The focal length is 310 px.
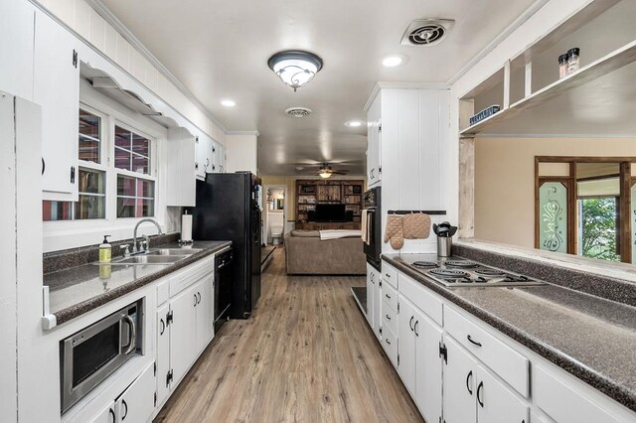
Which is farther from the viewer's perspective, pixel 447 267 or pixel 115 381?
pixel 447 267

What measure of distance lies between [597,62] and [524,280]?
109 cm

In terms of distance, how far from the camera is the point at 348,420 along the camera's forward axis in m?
1.84

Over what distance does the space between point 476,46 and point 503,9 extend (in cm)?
41

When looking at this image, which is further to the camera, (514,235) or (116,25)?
(514,235)

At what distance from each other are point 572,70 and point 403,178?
4.71 feet

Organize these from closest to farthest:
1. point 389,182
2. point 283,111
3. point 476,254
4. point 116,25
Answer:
point 116,25, point 476,254, point 389,182, point 283,111

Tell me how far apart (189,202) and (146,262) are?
122 cm

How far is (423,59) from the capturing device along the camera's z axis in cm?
240

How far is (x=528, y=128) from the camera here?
430 cm

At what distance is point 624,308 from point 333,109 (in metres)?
3.11

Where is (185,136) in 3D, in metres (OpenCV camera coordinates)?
(-1.42, -0.80, 3.26)

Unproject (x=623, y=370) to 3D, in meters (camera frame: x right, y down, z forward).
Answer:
(0.72, 0.38, 0.72)

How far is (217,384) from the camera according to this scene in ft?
7.28

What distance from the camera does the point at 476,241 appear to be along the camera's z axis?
2635 mm

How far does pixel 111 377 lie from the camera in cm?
139

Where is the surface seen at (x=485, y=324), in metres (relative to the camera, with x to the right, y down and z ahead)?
(0.65, 0.43, 1.18)

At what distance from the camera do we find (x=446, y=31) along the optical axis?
2.03 metres

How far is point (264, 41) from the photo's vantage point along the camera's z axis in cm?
217

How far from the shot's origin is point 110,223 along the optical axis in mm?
2396

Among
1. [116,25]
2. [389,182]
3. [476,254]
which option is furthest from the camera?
[389,182]

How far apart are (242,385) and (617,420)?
210cm
